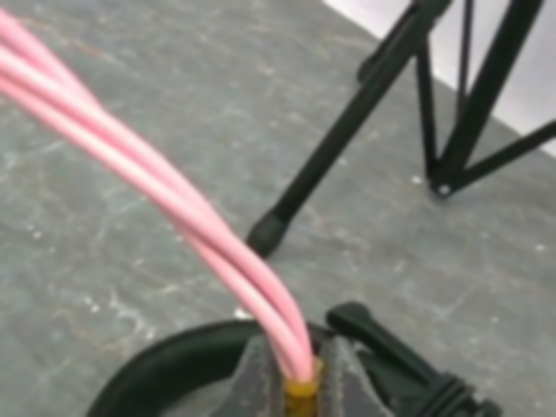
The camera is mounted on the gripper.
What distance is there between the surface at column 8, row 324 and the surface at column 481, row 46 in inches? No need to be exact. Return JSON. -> {"answer_in": 19}
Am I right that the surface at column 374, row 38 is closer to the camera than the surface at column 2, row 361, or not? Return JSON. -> {"answer": false}
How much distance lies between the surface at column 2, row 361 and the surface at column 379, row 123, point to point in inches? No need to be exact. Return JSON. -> {"answer_in": 14}
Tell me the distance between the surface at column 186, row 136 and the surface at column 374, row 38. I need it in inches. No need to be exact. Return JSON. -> {"answer_in": 11}
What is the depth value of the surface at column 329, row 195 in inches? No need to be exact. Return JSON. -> {"answer_in": 20}
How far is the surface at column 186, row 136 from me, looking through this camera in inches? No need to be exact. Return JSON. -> {"answer_in": 21}
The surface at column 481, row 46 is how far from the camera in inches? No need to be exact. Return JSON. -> {"answer_in": 27}
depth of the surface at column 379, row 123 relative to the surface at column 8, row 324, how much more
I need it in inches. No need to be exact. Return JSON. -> {"answer_in": 9}
